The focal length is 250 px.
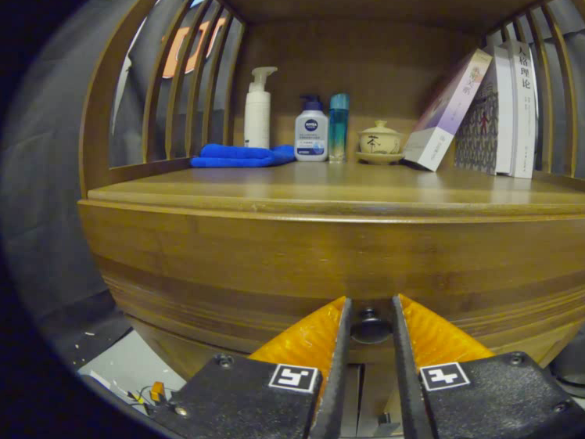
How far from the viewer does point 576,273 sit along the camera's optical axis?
0.098 m

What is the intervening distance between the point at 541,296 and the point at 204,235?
0.824 feet

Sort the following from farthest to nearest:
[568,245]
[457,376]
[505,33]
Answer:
[505,33], [568,245], [457,376]

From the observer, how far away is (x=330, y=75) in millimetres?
406

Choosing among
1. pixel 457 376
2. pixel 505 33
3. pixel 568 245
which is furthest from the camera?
pixel 505 33

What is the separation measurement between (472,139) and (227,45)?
542mm

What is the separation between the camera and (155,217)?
160mm

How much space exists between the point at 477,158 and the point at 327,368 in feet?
1.319

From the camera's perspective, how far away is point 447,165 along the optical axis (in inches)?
15.90

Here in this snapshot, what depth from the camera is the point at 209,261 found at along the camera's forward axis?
159 millimetres

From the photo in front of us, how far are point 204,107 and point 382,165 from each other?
1.069 ft

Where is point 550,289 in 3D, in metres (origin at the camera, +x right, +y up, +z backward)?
(0.191, -0.074, -0.109)

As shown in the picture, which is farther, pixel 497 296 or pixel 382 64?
pixel 382 64

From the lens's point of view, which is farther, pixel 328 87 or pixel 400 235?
pixel 328 87

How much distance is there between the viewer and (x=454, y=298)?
0.130 meters

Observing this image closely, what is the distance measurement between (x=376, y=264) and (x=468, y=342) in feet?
0.236

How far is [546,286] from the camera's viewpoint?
11.0cm

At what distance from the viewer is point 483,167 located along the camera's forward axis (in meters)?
0.290

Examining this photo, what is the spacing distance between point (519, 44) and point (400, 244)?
0.424 m

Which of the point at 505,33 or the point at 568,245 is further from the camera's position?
the point at 505,33

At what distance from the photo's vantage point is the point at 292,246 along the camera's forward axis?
0.467 feet

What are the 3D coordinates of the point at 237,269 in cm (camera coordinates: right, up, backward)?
(-3.7, -3.6, -15.6)

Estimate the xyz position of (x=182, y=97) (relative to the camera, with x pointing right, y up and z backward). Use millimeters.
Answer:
(-181, 193, -305)
